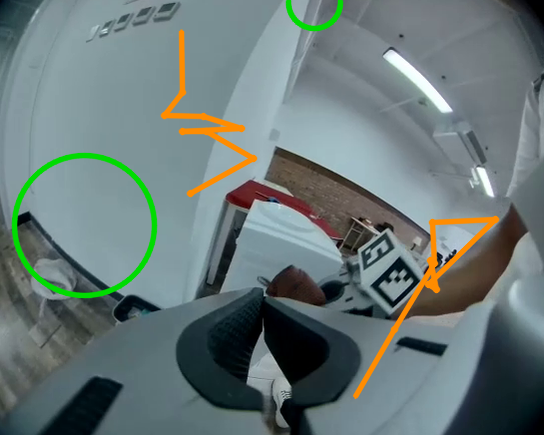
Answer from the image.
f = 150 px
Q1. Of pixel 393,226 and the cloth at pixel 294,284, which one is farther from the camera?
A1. pixel 393,226

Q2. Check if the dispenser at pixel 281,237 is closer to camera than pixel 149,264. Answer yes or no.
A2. yes

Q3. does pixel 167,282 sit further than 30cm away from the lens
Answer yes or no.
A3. yes

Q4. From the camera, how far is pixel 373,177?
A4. 284.6cm

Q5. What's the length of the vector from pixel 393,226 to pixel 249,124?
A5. 418.6cm

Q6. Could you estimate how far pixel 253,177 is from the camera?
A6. 210.0cm

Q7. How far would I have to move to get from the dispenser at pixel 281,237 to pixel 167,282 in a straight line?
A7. 55.4cm

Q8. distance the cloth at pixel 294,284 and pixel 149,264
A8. 61.4cm

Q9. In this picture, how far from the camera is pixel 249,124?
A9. 68.1cm

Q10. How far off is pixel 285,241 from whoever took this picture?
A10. 33.2cm

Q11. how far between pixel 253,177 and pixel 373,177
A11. 254.6cm

